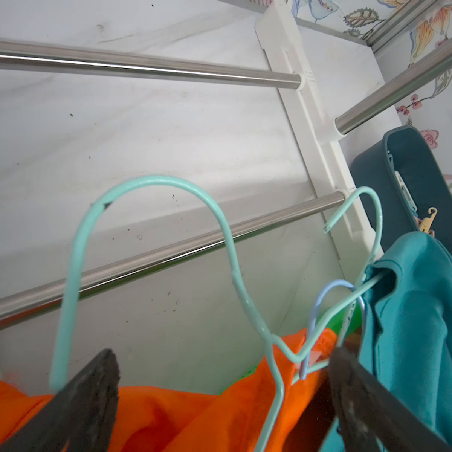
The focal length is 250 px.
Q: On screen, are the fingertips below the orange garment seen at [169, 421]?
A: no
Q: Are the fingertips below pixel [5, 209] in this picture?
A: yes
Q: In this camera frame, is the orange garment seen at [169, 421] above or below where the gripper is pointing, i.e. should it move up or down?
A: down
